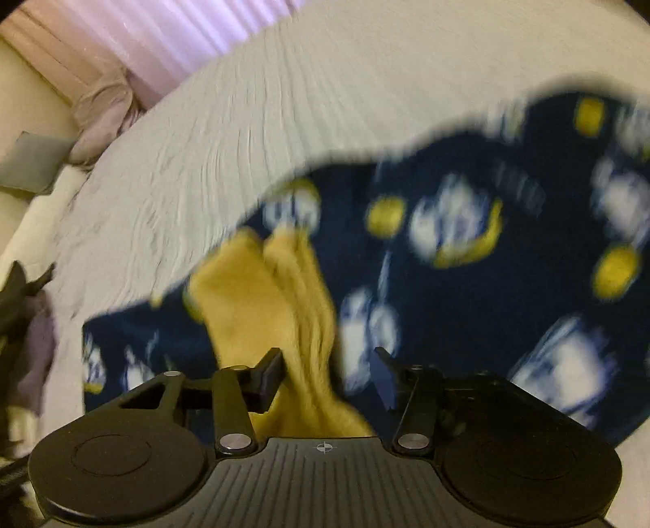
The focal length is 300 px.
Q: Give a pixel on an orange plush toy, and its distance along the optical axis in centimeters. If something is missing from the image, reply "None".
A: None
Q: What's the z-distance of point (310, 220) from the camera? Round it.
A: approx. 23 cm
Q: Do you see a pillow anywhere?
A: yes
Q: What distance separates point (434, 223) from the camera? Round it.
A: approx. 18 cm
